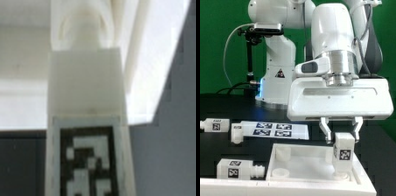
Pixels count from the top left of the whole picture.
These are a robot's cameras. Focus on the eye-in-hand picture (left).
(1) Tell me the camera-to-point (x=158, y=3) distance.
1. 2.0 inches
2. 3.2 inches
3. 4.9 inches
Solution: 3
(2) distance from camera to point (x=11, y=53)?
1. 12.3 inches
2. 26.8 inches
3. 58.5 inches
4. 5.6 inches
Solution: 4
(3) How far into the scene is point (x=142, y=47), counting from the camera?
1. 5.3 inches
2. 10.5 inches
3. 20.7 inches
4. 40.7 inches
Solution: 1
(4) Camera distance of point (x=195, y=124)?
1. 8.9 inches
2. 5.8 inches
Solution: 1
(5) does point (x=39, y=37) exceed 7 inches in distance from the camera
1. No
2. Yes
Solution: 1
